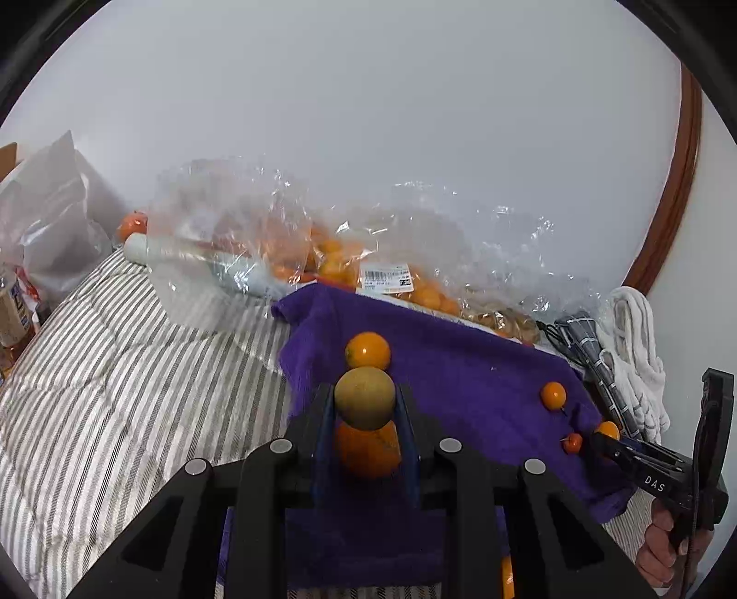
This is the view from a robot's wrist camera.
The width of the yellow-brown round fruit at pixel 364,391 is 2.4 cm.
Between the yellow-brown round fruit at pixel 364,391 and the purple towel, the one lying at greater depth is the purple towel.
